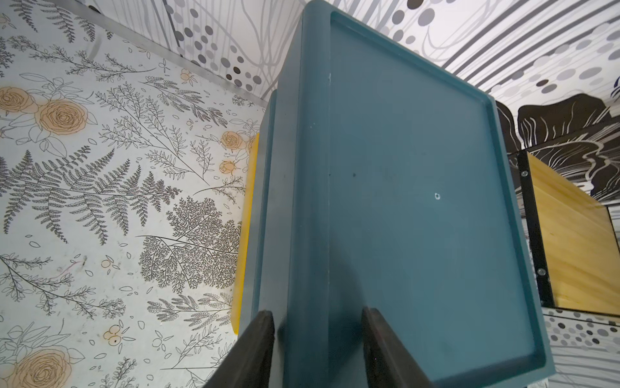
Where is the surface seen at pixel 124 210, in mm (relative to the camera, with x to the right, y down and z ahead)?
(-212, 16, 243)

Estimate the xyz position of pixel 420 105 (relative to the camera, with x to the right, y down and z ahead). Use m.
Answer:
(0.074, -0.059, 0.152)

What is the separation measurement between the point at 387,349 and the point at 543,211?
1.317 ft

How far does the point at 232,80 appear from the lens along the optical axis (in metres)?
0.343

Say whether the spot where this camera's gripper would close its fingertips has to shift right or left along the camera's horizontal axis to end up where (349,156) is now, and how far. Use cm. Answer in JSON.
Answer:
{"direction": "right", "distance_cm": 1.9}

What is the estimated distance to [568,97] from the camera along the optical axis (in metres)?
0.290

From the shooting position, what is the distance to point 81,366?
20.4cm

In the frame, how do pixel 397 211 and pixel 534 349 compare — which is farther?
pixel 534 349

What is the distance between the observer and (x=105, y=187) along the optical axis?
0.785ft

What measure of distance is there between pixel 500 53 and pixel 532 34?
2.8 cm

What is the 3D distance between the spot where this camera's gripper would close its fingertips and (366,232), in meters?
0.044

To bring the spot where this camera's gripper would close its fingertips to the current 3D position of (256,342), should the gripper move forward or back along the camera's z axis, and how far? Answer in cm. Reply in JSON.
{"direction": "back", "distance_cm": 2.3}

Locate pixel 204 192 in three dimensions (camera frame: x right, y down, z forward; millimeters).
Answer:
(-142, -3, 282)

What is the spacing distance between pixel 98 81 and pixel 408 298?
14.98 inches

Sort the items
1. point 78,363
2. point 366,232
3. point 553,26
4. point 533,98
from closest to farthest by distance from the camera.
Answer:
point 366,232
point 78,363
point 553,26
point 533,98

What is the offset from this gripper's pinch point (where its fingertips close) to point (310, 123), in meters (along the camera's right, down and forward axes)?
(-0.002, -0.082, 0.008)

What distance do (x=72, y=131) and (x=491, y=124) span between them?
1.382ft

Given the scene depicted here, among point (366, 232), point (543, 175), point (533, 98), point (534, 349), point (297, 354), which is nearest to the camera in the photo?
point (297, 354)

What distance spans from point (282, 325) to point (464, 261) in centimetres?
11.9

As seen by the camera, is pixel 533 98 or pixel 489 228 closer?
pixel 489 228

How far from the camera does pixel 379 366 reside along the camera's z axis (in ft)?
0.237

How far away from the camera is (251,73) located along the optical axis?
32.9 centimetres

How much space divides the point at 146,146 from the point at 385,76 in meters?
0.280

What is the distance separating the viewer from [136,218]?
0.805ft

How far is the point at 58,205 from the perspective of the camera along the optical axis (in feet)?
0.723

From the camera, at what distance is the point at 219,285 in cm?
26.8

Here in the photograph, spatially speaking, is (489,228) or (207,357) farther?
(207,357)
